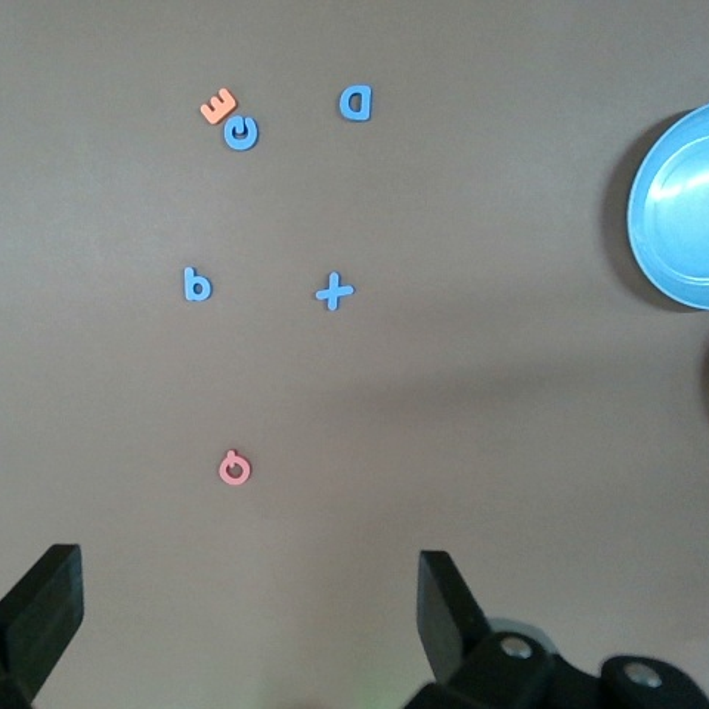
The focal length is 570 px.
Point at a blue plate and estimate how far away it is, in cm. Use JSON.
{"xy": [690, 214], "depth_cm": 56.1}
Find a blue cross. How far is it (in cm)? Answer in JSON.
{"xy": [336, 291], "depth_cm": 58.3}
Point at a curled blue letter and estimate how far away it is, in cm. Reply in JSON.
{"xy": [241, 132], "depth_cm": 55.9}
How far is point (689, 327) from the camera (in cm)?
58.8
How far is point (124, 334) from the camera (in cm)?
59.9
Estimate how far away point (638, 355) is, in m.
0.59
